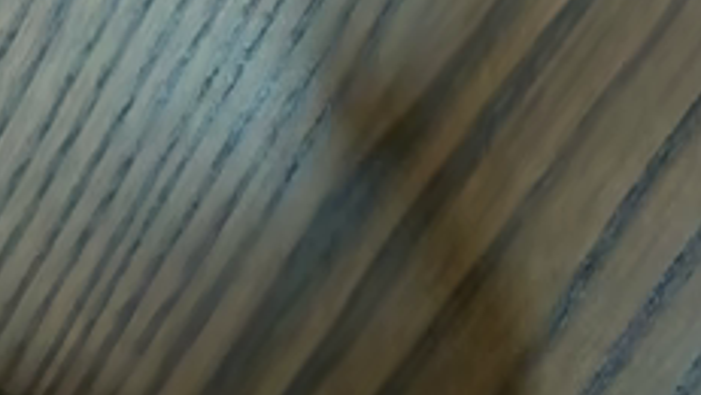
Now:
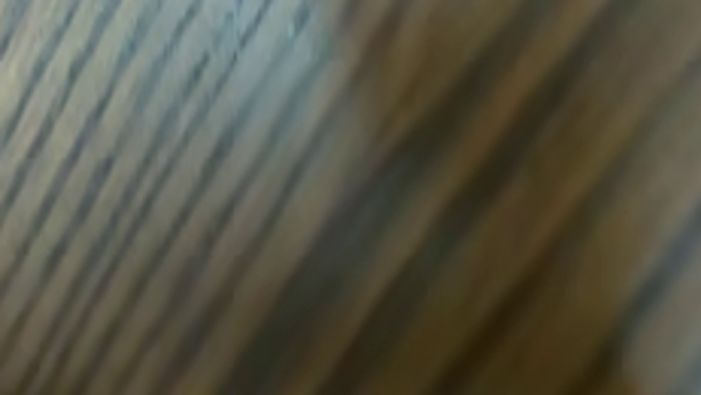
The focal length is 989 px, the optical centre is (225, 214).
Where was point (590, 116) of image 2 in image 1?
[540, 116]
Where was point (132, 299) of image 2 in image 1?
[149, 277]
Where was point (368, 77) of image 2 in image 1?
[355, 84]
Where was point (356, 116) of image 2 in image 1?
[345, 117]
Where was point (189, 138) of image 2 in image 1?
[202, 136]
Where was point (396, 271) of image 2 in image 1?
[379, 250]
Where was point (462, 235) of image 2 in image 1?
[435, 218]
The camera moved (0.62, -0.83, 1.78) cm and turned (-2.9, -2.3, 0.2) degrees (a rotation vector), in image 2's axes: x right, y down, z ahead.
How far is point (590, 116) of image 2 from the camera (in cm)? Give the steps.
In image 1: (540, 116)
Lens distortion: small
Without the rotation = (540, 116) rotated by (2.9, 2.3, -0.2) degrees = (586, 62)
Parallax in y = 62 - 116 = -54 px
Pixels from centre = 62 - 214 = -152 px
Depth = (focal length · move down - pixels from centre · move ahead) / parallax = (989 · (-0.83) - (-152) · 1.78) / (-54) = (-820.87 - (-270.56)) / (-54) = -550.31 / (-54) = 10.2 cm
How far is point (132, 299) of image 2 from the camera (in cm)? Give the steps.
In image 1: (149, 277)
Lens distortion: small
Without the rotation = (149, 277) rotated by (2.9, 2.3, -0.2) degrees = (189, 227)
Parallax in y = 227 - 299 = -72 px
Pixels from centre = 227 - 214 = 13 px
Depth = (focal length · move down - pixels from centre · move ahead) / parallax = (989 · (-0.83) - 13 · 1.78) / (-72) = (-820.87 - 23.14) / (-72) = -844.01 / (-72) = 11.7 cm
